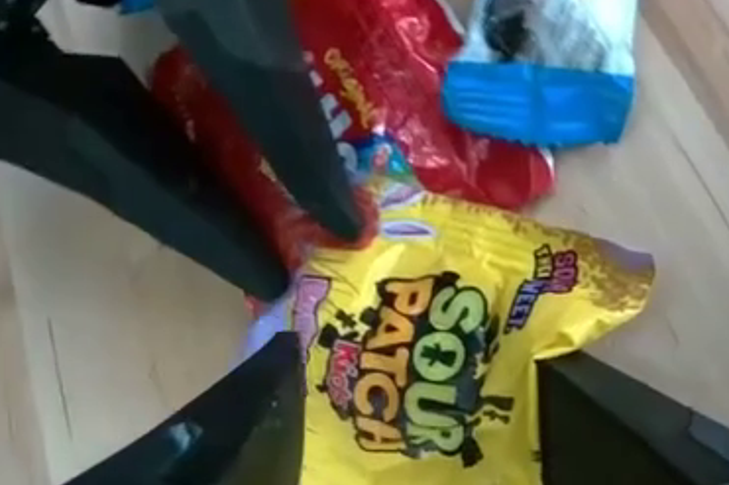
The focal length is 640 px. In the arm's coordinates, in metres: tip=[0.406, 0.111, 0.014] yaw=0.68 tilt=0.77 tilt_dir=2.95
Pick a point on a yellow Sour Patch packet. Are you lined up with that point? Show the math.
Yellow Sour Patch packet: at (419, 370)
Where the gripper would land if it went straight down: (435, 366)
Gap right in the image ≈ -0.003 m
Gap up in the image ≈ 0.000 m
Image right, in the arm's axes = (cos(yaw), sin(yaw)) = (cos(0.68), sin(0.68)) = (0.778, 0.629)
Image up, in the arm's axes = (-sin(yaw), cos(yaw)) = (-0.629, 0.778)
Move = gap right × image right + gap up × image up = -0.003 × (0.778, 0.629) + 0.000 × (-0.629, 0.778) = (-0.002, -0.002) m
New position = tip + move = (0.406, 0.111) + (-0.002, -0.002) = (0.404, 0.109) m
Length of the move = √((-0.002)² + (-0.002)²) = 0.003 m
Lined up (within 0.02 m)? 0.003 < 0.02, so yes
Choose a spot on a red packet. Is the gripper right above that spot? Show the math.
Red packet: at (380, 87)
Where the gripper would land if it went straight down: (435, 366)
Gap right in the image ≈ -0.011 m
Gap up in the image ≈ 0.056 m
Image right, in the arm's axes = (cos(yaw), sin(yaw)) = (cos(0.68), sin(0.68)) = (0.778, 0.629)
Image up, in the arm's axes = (-sin(yaw), cos(yaw)) = (-0.629, 0.778)
Move = gap right × image right + gap up × image up = -0.011 × (0.778, 0.629) + 0.056 × (-0.629, 0.778) = (-0.044, 0.037) m
New position = tip + move = (0.406, 0.111) + (-0.044, 0.037) = (0.362, 0.148) m
Length of the move = √((-0.044)² + 0.037²) = 0.057 m
Lined up (within 0.02 m)? 0.057 ≥ 0.02, so no
